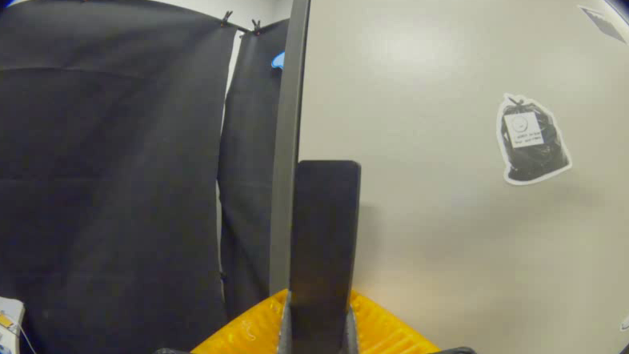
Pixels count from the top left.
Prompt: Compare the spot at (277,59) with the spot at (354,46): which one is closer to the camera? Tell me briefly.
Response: That would be the spot at (354,46).

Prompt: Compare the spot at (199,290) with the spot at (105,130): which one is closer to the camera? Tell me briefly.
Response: That would be the spot at (105,130).

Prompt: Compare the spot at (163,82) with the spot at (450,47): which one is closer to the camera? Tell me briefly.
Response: That would be the spot at (450,47).

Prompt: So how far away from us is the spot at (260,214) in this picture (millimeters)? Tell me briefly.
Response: It's about 816 mm away.

